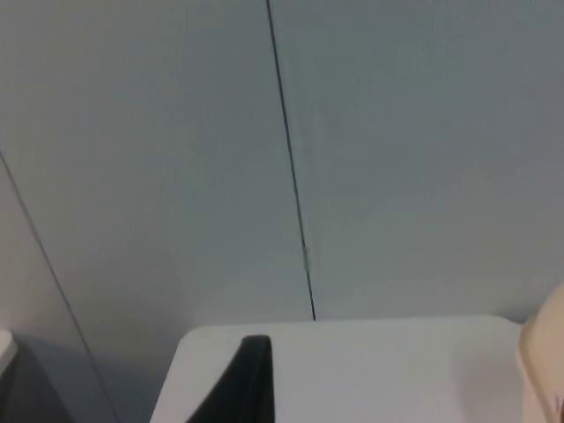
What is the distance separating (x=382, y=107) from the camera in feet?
2.138

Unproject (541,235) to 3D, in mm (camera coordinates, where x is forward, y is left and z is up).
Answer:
(735, -345, -20)

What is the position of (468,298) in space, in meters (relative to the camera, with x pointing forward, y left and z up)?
(0.801, -0.269, -0.114)

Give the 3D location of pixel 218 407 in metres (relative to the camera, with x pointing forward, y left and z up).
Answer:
(0.087, 0.011, -0.030)

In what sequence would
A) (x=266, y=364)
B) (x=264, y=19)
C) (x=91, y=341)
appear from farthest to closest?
(x=91, y=341) → (x=264, y=19) → (x=266, y=364)

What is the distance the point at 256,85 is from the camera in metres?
0.648

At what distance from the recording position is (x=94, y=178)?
73.5 centimetres

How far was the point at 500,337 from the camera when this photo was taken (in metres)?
0.769

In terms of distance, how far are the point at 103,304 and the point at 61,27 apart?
422 millimetres

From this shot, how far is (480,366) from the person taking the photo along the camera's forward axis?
0.730m

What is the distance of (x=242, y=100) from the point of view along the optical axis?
660mm

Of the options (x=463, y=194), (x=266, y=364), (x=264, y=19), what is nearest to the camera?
(x=266, y=364)

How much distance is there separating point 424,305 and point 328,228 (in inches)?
7.81

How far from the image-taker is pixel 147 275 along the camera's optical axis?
81.9 cm

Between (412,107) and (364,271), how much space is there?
25.4 centimetres

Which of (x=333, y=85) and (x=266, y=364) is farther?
(x=333, y=85)

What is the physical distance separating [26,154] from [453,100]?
21.63 inches

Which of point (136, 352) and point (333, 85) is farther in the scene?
point (136, 352)

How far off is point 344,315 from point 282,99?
35.7 centimetres

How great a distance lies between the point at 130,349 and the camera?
907 millimetres

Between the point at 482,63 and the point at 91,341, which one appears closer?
the point at 482,63

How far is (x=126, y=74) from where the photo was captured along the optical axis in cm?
65.4

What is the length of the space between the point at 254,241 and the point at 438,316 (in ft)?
0.994
